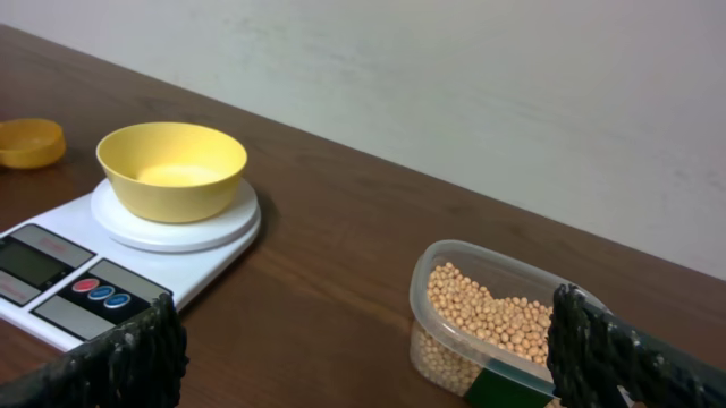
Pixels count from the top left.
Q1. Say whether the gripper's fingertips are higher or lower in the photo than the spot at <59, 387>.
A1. higher

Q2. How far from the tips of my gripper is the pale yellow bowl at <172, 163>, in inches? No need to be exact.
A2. 13

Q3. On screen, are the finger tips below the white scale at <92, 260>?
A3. yes

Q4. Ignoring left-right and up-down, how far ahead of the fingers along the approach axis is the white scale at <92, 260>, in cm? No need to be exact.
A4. 16

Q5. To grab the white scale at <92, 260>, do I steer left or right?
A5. left

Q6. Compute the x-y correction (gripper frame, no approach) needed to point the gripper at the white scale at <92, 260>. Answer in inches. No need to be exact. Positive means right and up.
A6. (-8, -3)

